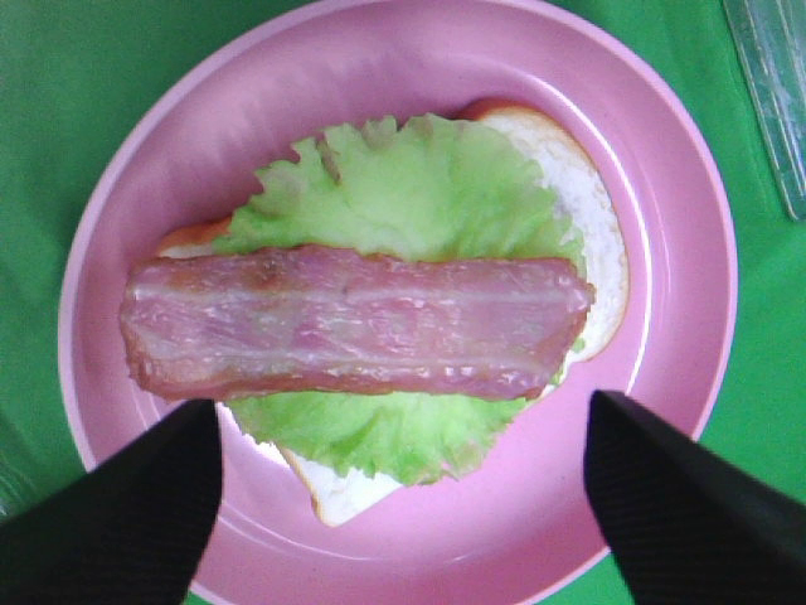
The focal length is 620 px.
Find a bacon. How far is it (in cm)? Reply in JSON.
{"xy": [306, 318], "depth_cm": 17.6}
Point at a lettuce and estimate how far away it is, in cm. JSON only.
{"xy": [437, 188], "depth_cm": 18.2}
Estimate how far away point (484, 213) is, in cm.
18.6
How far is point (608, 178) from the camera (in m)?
0.207
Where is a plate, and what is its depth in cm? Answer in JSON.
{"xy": [505, 535], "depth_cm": 23.4}
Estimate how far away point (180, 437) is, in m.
0.104
